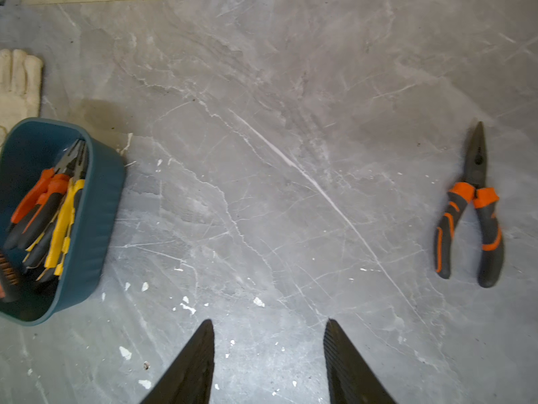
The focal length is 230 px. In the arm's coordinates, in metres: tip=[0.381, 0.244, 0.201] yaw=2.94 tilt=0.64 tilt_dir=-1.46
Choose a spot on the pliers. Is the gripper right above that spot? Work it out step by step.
Pliers: pixel (469, 190)
Spot straight below the gripper: (299, 270)
Gap right in the image ≈ 0.179 m
Gap up in the image ≈ 0.085 m
Image right, in the arm's axes = (cos(yaw), sin(yaw)) = (cos(2.94), sin(2.94)) = (-0.980, 0.200)
Image up, in the arm's axes = (-sin(yaw), cos(yaw)) = (-0.200, -0.980)
Move = gap right × image right + gap up × image up = 0.179 × (-0.980, 0.200) + 0.085 × (-0.200, -0.980) = (-0.192, -0.048) m
Target = tip + move = (0.381, 0.244) + (-0.192, -0.048) = (0.189, 0.196) m
Length of the move = √((-0.192)² + (-0.048)²) = 0.198 m
Lined up (within 0.02 m)? 0.198 ≥ 0.02, so no
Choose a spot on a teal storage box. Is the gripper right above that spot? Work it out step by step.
Teal storage box: pixel (39, 139)
Spot straight below the gripper: (299, 270)
Gap right in the image ≈ -0.364 m
Gap up in the image ≈ 0.163 m
Image right, in the arm's axes = (cos(yaw), sin(yaw)) = (cos(2.94), sin(2.94)) = (-0.980, 0.200)
Image up, in the arm's axes = (-sin(yaw), cos(yaw)) = (-0.200, -0.980)
Move = gap right × image right + gap up × image up = -0.364 × (-0.980, 0.200) + 0.163 × (-0.200, -0.980) = (0.324, -0.233) m
Target = tip + move = (0.381, 0.244) + (0.324, -0.233) = (0.705, 0.011) m
Length of the move = √(0.324² + (-0.233)²) = 0.399 m
Lined up (within 0.02 m)? 0.399 ≥ 0.02, so no
